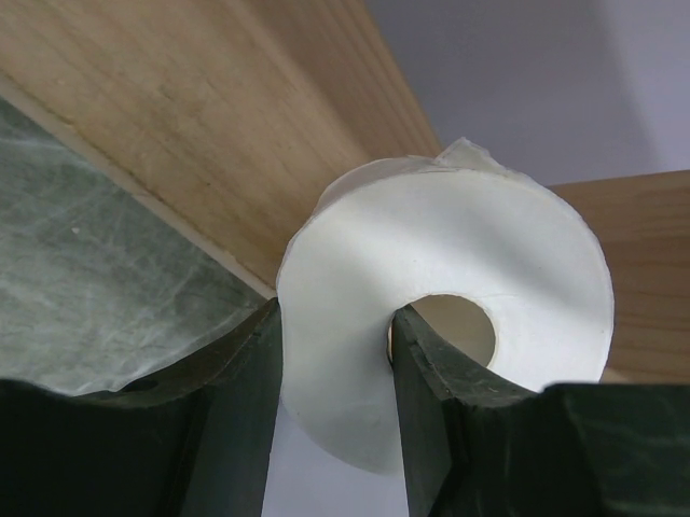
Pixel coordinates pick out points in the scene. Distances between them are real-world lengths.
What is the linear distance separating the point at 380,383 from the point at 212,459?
0.079m

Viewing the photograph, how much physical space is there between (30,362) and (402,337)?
325 millimetres

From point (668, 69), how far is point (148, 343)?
507mm

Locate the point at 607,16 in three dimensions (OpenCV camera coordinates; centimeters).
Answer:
(20.3, -19.2, 33.5)

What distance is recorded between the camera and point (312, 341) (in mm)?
135

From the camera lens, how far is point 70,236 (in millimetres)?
330

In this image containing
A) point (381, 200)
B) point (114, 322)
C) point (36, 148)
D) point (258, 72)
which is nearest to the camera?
point (381, 200)

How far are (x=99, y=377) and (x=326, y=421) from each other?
28.4 cm

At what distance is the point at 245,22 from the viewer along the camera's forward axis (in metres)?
0.203

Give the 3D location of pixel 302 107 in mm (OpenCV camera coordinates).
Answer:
(-28, -82, 232)

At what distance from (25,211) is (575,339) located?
362 millimetres

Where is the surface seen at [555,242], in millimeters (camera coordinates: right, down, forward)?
(59, -4, 122)

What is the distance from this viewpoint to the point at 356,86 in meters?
0.270

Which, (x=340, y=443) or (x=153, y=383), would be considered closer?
(x=153, y=383)

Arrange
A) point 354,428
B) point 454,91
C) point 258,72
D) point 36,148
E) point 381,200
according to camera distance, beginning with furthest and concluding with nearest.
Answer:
point 454,91 → point 36,148 → point 258,72 → point 354,428 → point 381,200

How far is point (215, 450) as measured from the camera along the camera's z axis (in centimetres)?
7.0

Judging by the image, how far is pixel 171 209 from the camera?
17.4 cm

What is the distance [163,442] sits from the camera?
0.174 ft

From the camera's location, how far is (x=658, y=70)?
0.357 m

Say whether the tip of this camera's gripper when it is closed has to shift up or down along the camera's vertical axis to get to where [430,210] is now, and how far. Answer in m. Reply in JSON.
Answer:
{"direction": "up", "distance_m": 0.031}

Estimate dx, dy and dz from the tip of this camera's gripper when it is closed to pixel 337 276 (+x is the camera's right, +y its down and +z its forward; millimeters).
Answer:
(1, -13, -23)

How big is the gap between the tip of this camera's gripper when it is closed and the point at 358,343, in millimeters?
19

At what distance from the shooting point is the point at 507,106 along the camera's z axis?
0.434m

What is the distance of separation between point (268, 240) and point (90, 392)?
241 millimetres

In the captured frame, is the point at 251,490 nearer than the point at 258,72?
Yes

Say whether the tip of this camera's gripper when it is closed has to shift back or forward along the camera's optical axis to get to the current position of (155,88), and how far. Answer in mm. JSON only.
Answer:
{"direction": "forward", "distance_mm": 19}

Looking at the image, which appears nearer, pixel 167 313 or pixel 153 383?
pixel 153 383
